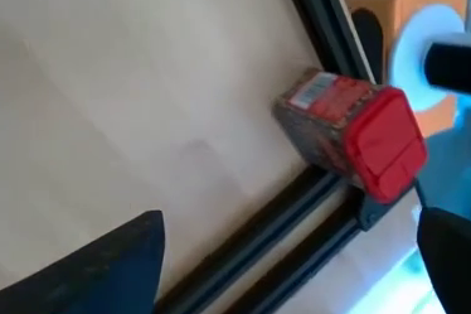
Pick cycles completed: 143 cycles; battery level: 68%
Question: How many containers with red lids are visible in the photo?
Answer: One container

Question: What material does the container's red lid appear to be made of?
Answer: The red lid appears to be made of plastic.

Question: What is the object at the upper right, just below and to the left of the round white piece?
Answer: It is a small container with a lid and a label on its side.

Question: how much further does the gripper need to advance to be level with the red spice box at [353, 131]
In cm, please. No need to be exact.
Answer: 13 cm

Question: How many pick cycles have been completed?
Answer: 143 cycles

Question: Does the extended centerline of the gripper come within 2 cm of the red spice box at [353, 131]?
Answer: no

